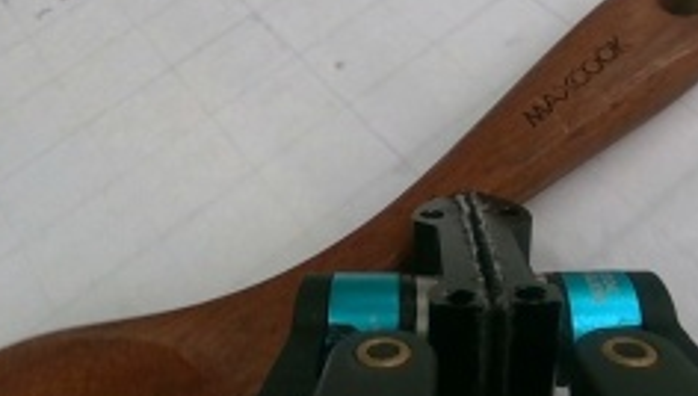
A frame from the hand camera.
pixel (122, 19) distance from lens (inches): 6.6
further back: pixel (87, 229) or pixel (465, 356): pixel (87, 229)
viewer distance to pixel (288, 205) (inches): 5.0
